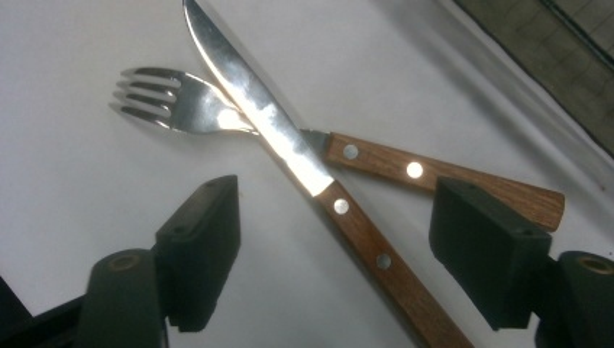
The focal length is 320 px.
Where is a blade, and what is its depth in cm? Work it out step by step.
Position in the image: (248, 92)
Edge pixels: (239, 107), (264, 87)
Size in pixels = √((264 − 239)² + (107 − 87)²) = 32 px
Real size ≈ 1.4 cm
Distance = focal length × real size ÷ size in pixels = 320 × 1.4 ÷ 32 = 14.0 cm
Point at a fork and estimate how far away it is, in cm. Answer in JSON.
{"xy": [171, 97], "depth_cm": 13.2}
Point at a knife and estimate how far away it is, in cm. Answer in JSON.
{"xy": [436, 329], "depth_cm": 12.2}
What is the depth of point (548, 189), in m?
0.14
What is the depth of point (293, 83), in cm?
14.6
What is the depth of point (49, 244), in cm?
14.6
